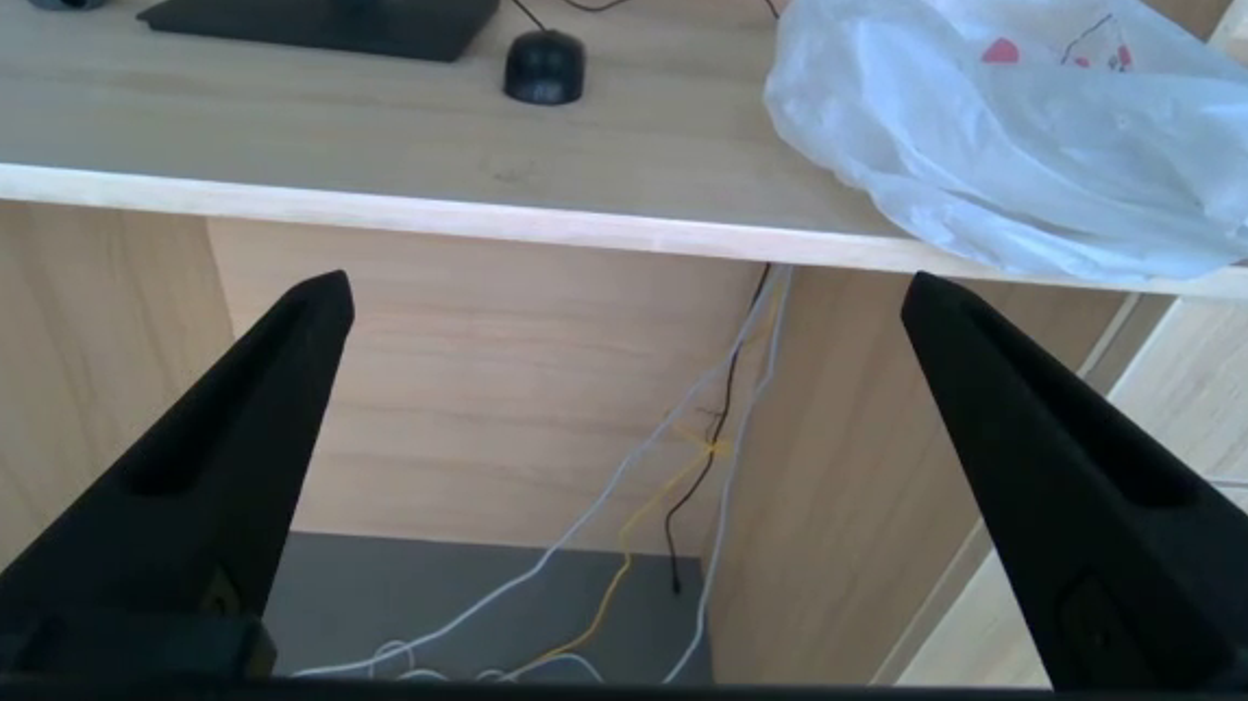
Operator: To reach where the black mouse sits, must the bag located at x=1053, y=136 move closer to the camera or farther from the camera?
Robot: Farther.
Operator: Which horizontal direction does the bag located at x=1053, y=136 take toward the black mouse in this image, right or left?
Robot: Left.
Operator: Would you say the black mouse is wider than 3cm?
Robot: Yes.
